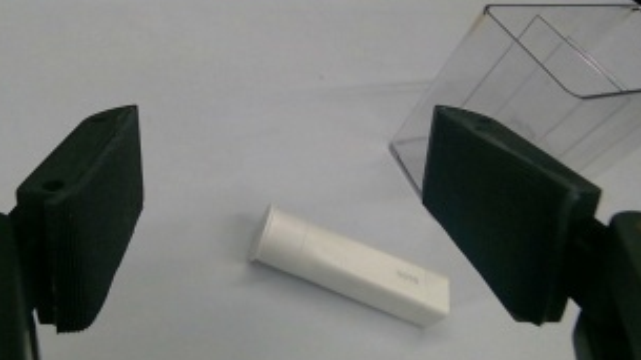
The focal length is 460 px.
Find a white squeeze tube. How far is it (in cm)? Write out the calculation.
Location: (301, 249)
Edges: (261, 233), (448, 309)
Span in pixels = √((448 − 261)² + (309 − 233)²) = 202 px
True span ≈ 8.8 cm
Depth = focal length × true span / span in pixels = 460 × 8.8 / 202 = 20.0 cm
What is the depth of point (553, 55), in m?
0.252
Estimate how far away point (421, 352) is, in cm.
20.3
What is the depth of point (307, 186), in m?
0.248
